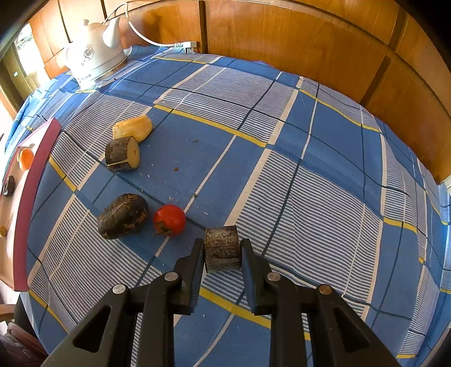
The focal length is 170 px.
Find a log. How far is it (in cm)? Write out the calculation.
Position in the image: (223, 248)
Edges: (219, 227), (224, 270)
Apparent size = √((224 - 219)² + (270 - 227)²) = 43 px
True size ≈ 3.1 cm
Distance = focal length × true size / apparent size = 170 × 3.1 / 43 = 12.3 cm
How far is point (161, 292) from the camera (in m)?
0.07
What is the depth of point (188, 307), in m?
0.06
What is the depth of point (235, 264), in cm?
11.3
